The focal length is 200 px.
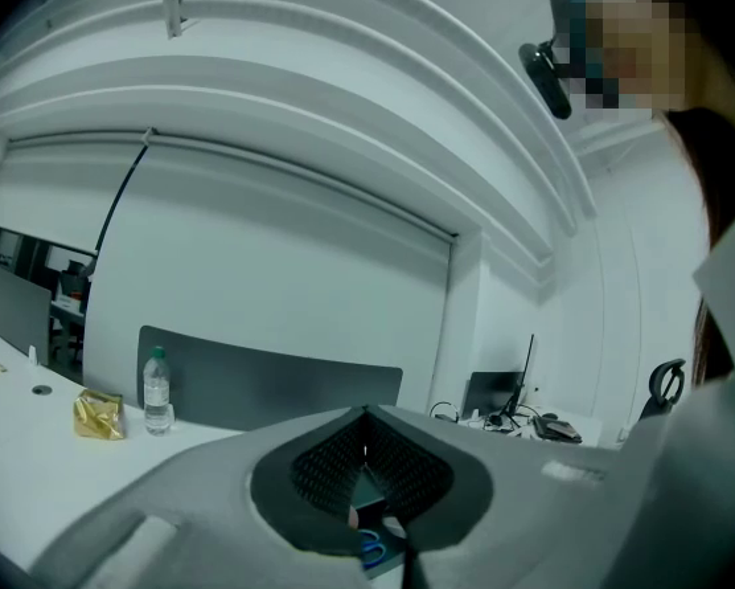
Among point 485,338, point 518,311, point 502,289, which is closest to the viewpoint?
point 485,338

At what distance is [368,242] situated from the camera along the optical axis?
0.970 metres

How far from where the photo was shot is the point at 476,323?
95.3 cm

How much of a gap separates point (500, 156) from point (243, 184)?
1607 millimetres

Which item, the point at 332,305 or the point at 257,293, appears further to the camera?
the point at 332,305

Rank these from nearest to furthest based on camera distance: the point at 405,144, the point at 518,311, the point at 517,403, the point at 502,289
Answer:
the point at 517,403 < the point at 405,144 < the point at 502,289 < the point at 518,311

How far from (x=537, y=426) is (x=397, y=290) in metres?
1.080

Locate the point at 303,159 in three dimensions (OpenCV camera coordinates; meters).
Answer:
(-0.297, -0.631, 0.819)

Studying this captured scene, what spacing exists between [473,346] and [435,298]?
34.2cm

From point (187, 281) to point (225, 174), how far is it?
49.7 cm

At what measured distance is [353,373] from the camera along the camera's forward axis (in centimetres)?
59.9

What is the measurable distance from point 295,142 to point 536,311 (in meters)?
2.042

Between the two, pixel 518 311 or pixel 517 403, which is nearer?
pixel 517 403

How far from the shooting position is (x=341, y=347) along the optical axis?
87.4cm

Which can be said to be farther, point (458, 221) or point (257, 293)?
point (458, 221)

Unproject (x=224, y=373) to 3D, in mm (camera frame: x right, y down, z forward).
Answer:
(-391, 210, 449)

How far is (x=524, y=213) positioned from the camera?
116.5 cm

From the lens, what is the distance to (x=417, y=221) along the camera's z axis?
107.9cm

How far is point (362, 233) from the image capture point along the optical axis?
3.161 feet

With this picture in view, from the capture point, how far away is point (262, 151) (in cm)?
77.0

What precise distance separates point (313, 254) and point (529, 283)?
5.397 feet

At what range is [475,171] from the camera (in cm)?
93.2

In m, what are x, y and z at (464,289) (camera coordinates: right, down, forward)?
(0.548, -0.035, 1.060)
